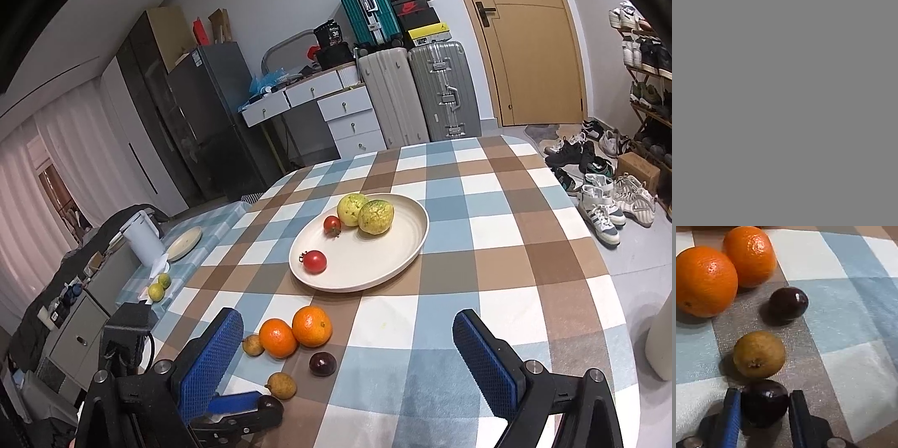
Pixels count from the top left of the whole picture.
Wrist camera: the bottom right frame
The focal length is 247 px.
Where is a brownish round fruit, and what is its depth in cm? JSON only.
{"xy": [759, 353], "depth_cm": 14.7}
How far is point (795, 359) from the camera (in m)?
0.18
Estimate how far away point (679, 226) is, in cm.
22.3
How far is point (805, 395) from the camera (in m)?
0.17
